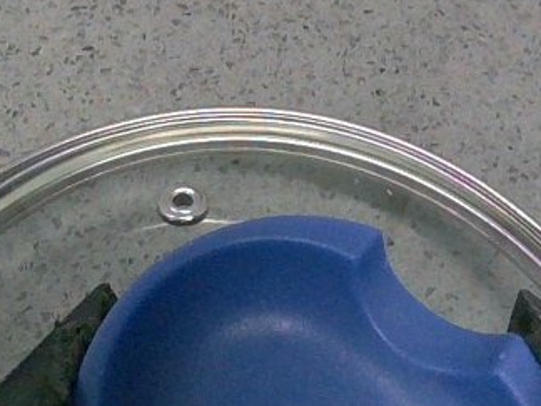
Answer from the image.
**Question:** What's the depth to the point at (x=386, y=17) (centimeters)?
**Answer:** Roughly 22.1 centimeters

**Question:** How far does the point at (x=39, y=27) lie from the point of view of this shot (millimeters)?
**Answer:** Roughly 188 millimeters

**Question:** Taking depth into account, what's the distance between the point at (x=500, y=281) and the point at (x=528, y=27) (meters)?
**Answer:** Roughly 0.108 meters

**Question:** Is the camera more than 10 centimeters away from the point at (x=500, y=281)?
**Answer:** Yes

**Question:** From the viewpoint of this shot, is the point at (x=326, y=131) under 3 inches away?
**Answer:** No

